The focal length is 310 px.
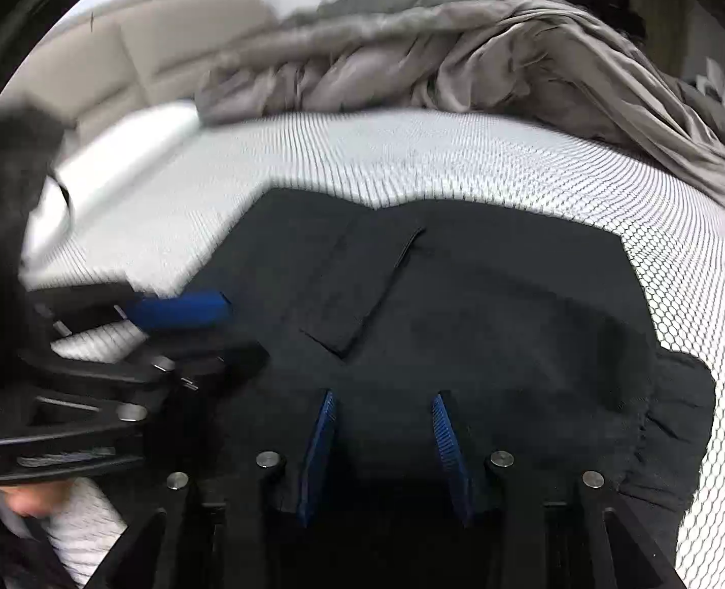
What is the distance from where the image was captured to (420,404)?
5.00 inches

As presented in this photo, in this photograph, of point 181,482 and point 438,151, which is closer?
point 181,482

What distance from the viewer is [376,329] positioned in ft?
0.507

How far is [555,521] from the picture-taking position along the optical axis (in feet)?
0.165

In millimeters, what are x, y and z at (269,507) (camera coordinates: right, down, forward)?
(-23, 50, 59)

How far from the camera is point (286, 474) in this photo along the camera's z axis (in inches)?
2.74

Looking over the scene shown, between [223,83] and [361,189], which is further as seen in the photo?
[223,83]

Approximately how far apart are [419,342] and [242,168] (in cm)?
35.3

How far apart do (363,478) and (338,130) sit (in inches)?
18.76

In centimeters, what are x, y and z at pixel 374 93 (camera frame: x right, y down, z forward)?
(1.6, -38.7, 50.6)

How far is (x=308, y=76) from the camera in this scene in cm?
51.6

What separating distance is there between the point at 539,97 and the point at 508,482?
2.274 feet

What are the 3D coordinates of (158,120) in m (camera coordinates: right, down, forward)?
(-0.581, -0.508, 0.643)

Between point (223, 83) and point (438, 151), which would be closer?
point (438, 151)

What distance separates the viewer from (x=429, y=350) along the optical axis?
0.145 meters

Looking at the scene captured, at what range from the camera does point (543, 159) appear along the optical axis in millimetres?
326

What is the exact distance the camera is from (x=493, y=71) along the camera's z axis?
431mm

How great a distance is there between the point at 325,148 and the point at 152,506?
1.368ft

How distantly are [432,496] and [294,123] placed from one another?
60.6 cm

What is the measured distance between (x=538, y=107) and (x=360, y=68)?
365 millimetres

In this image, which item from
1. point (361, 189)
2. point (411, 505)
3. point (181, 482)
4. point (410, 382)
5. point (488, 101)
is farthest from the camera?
point (488, 101)

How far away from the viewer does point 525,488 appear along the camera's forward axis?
0.058m

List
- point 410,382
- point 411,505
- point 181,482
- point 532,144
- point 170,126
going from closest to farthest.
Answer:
point 181,482
point 411,505
point 410,382
point 532,144
point 170,126
